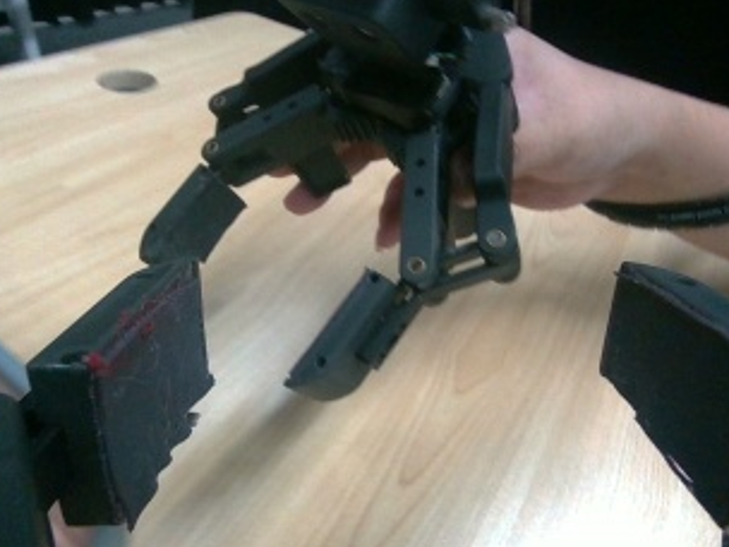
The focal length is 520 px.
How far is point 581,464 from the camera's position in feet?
0.784

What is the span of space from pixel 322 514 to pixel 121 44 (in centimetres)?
51.7

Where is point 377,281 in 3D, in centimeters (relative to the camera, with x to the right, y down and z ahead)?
(0.4, 0.2, 15.0)

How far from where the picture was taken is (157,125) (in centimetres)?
41.7

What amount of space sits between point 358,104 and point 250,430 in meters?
0.145

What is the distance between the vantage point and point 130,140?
1.295ft

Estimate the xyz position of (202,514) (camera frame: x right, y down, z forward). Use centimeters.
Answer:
(-6.2, 9.2, 19.8)

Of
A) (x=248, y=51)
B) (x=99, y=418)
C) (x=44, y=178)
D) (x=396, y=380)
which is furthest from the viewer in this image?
(x=248, y=51)

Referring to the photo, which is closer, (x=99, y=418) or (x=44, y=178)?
(x=99, y=418)

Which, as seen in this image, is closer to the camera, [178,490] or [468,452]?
[178,490]

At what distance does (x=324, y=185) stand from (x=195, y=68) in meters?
0.367

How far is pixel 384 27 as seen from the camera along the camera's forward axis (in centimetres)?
14.7

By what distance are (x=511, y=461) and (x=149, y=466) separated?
7.68 inches

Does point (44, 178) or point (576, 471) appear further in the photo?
point (44, 178)

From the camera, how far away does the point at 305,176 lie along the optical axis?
0.215 meters

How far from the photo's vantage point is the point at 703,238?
274mm

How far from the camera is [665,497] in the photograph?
0.231m

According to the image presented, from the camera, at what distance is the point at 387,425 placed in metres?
0.240

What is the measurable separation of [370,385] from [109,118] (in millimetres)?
318

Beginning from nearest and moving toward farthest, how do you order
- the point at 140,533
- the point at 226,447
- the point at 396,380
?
the point at 140,533
the point at 226,447
the point at 396,380

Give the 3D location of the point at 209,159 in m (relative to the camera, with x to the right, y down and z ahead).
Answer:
(-0.058, -0.042, 0.193)

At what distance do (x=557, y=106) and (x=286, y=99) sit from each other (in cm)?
9.8

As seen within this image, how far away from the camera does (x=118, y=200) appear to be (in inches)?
13.28
